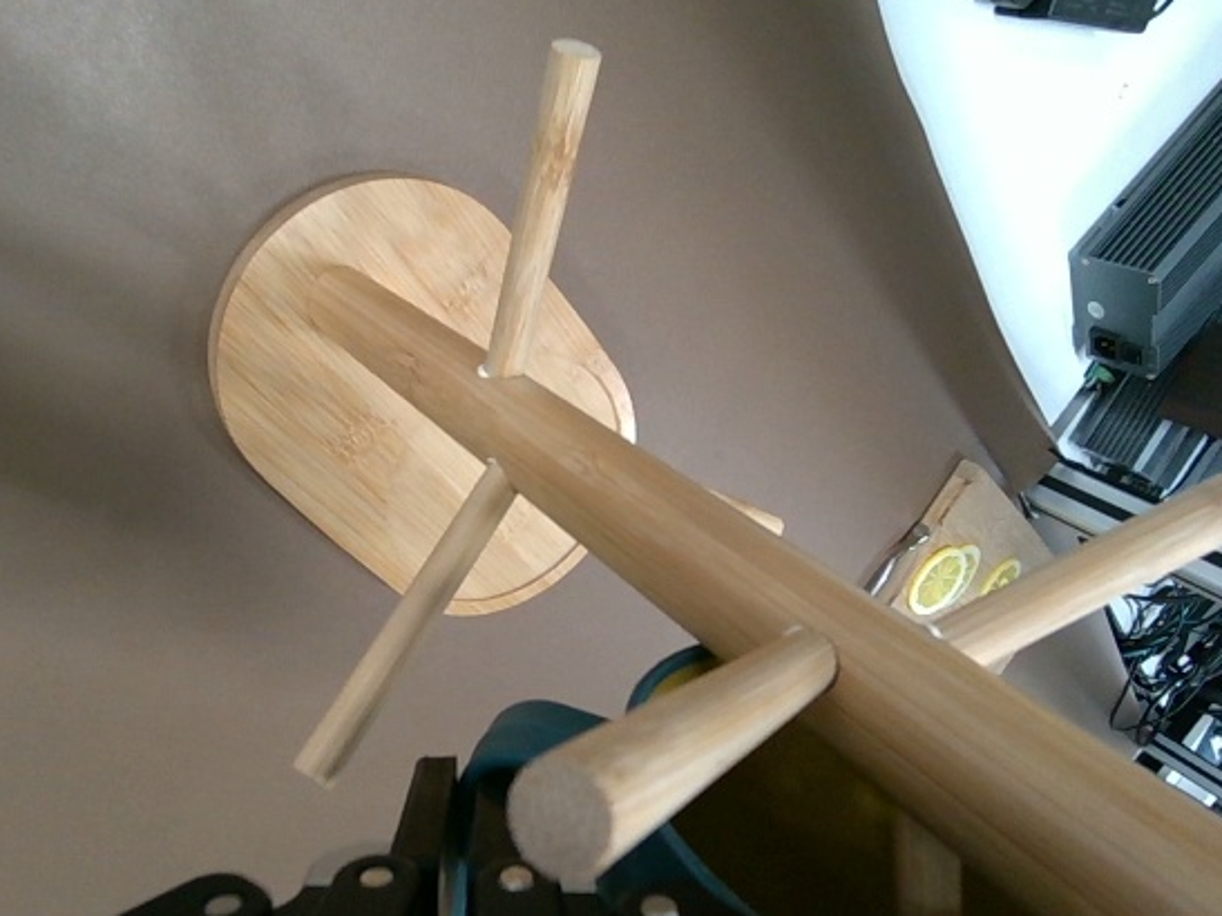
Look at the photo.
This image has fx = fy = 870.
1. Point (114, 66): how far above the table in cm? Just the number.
0.0
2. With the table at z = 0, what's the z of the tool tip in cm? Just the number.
18.6
